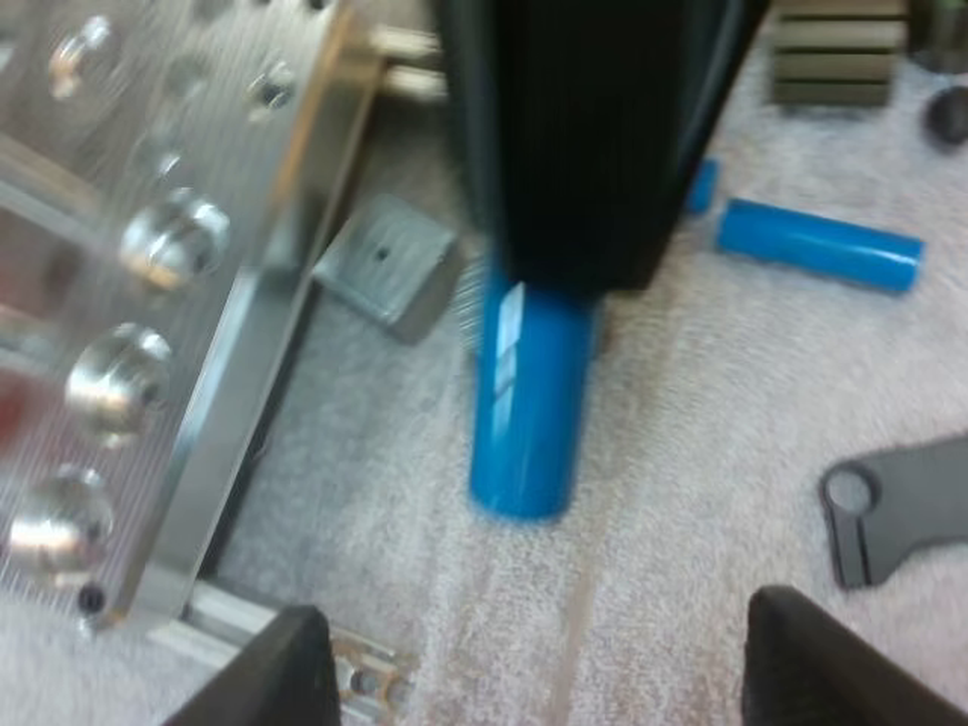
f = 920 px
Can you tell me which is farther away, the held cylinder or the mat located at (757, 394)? The mat.
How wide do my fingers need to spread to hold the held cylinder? Roughly 1.6 cm.
